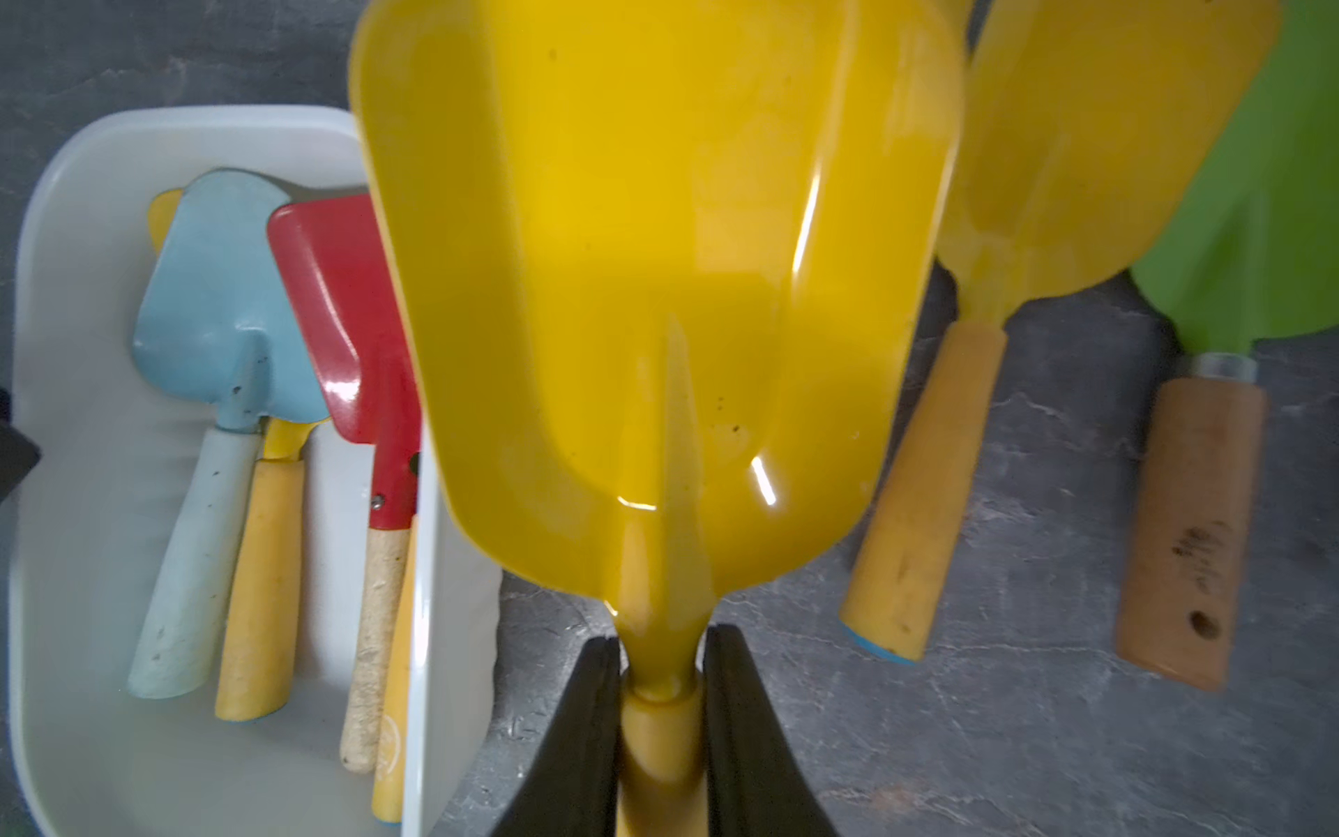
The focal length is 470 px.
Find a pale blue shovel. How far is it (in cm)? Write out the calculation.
Location: (216, 347)
Opposite edges: (226, 605), (232, 171)
Size in the image = sqrt((232 - 226)**2 + (605 - 171)**2) = 434 px
Real size ~ 16.1 cm
Depth = focal length * real size / size in the image = 470 * 16.1 / 434 = 17.4 cm
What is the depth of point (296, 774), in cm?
19.4
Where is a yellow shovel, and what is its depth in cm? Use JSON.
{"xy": [1104, 85], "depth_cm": 13.9}
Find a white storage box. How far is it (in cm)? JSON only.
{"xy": [127, 765], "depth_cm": 18.2}
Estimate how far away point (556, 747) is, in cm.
6.9
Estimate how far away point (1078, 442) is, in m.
0.159
